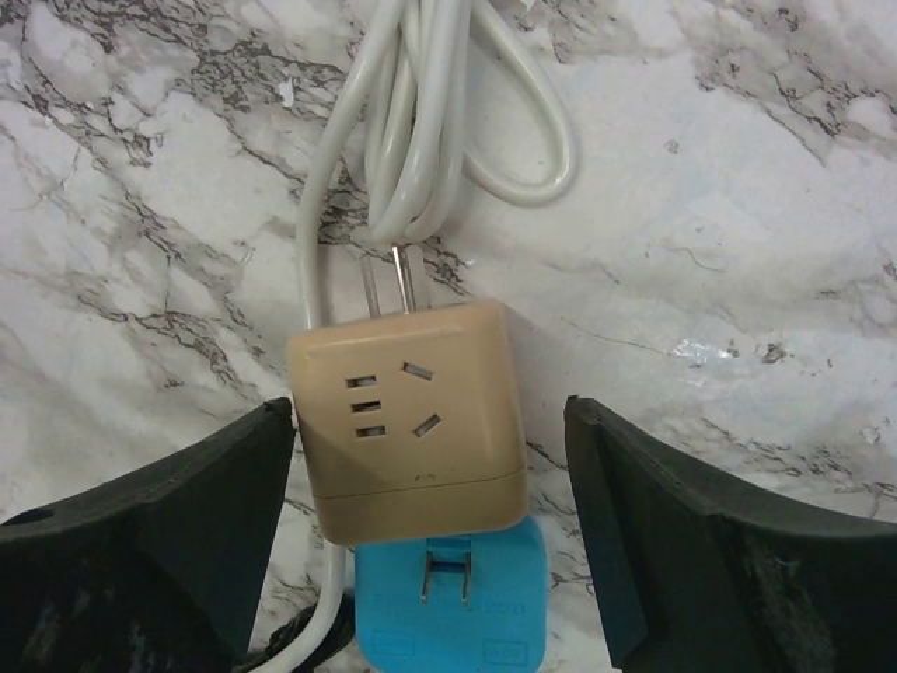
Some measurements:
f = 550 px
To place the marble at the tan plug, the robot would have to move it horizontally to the left in the image.
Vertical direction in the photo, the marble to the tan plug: down.
